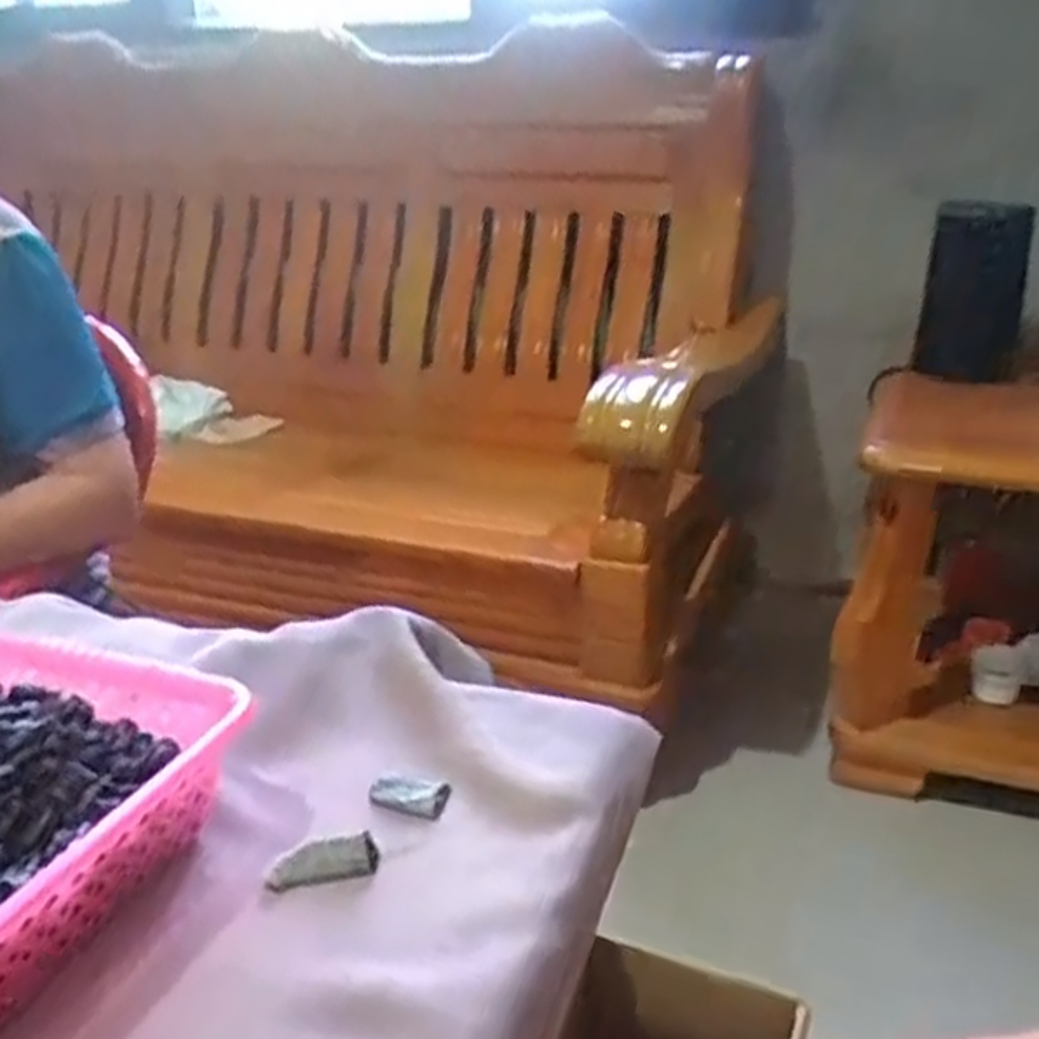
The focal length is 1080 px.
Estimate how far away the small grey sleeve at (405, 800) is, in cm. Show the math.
Edges: (370, 786), (446, 803)
Actual size ~ 4.4 cm
Apparent size = sqrt((446 - 370)**2 + (803 - 786)**2) = 78 px
Depth = focal length * actual size / apparent size = 1080 * 4.4 / 78 = 60.9 cm
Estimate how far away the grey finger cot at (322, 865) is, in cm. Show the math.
Edges: (267, 874), (379, 852)
Actual size ~ 6.0 cm
Apparent size = sqrt((379 - 267)**2 + (874 - 852)**2) = 114 px
Depth = focal length * actual size / apparent size = 1080 * 6.0 / 114 = 56.8 cm
